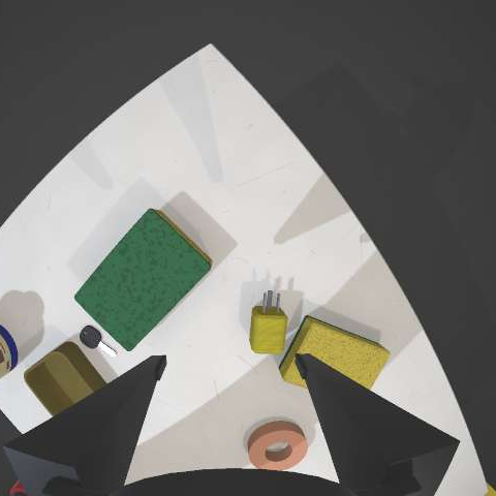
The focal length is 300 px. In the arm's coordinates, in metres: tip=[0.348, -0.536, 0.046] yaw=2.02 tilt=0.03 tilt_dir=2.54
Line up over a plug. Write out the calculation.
Plug: pixel (268, 327)
Where the gripper would land: (227, 302)
Offset right in the image ≈ 0.036 m
Offset up in the image ≈ -0.014 m
Image right, in the arm's axes = (cos(yaw), sin(yaw)) = (cos(2.02), sin(2.02)) = (-0.434, 0.901)
Image up, in the arm's axes = (-sin(yaw), cos(yaw)) = (-0.901, -0.434)
Move = offset right × image right + offset up × image up = 0.036 × (-0.434, 0.901) + (-0.014) × (-0.901, -0.434) = (-0.003, 0.039) m
Target = tip + move = (0.348, -0.536) + (-0.003, 0.039) = (0.345, -0.497) m
Distance to move = √((-0.003)² + 0.039²) = 0.039 m
Lined up before the move (within 0.02 m)? 0.039 ≥ 0.02, so no
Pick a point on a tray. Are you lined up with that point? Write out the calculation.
Tray: pixel (61, 378)
Where the gripper would land: (227, 302)
Offset right in the image ≈ -0.195 m
Offset up in the image ≈ -0.095 m
Image right, in the arm's axes = (cos(yaw), sin(yaw)) = (cos(2.02), sin(2.02)) = (-0.434, 0.901)
Image up, in the arm's axes = (-sin(yaw), cos(yaw)) = (-0.901, -0.434)
Move = offset right × image right + offset up × image up = -0.195 × (-0.434, 0.901) + (-0.095) × (-0.901, -0.434) = (0.170, -0.134) m
Target = tip + move = (0.348, -0.536) + (0.170, -0.134) = (0.518, -0.670) m
Distance to move = √(0.170² + (-0.134)²) = 0.216 m
Lined up (within 0.02 m)? 0.216 ≥ 0.02, so no
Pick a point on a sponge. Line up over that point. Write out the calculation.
Sponge: pixel (143, 278)
Where the gripper would land: (227, 302)
Offset right in the image ≈ -0.072 m
Offset up in the image ≈ 0.031 m
Image right, in the arm's axes = (cos(yaw), sin(yaw)) = (cos(2.02), sin(2.02)) = (-0.434, 0.901)
Image up, in the arm's axes = (-sin(yaw), cos(yaw)) = (-0.901, -0.434)
Move = offset right × image right + offset up × image up = -0.072 × (-0.434, 0.901) + 0.031 × (-0.901, -0.434) = (0.003, -0.078) m
Target = tip + move = (0.348, -0.536) + (0.003, -0.078) = (0.351, -0.614) m
Distance to move = √(0.003² + (-0.078)²) = 0.078 m
Lined up before the move (within 0.02 m)? 0.078 ≥ 0.02, so no
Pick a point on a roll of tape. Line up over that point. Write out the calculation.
Roll of tape: pixel (275, 435)
Where the gripper would land: (227, 302)
Offset right in the image ≈ 0.050 m
Offset up in the image ≈ -0.152 m
Image right, in the arm's axes = (cos(yaw), sin(yaw)) = (cos(2.02), sin(2.02)) = (-0.434, 0.901)
Image up, in the arm's axes = (-sin(yaw), cos(yaw)) = (-0.901, -0.434)
Move = offset right × image right + offset up × image up = 0.050 × (-0.434, 0.901) + (-0.152) × (-0.901, -0.434) = (0.115, 0.111) m
Target = tip + move = (0.348, -0.536) + (0.115, 0.111) = (0.463, -0.425) m
Distance to move = √(0.115² + 0.111²) = 0.160 m
Lined up before the move (within 0.02 m)? 0.160 ≥ 0.02, so no
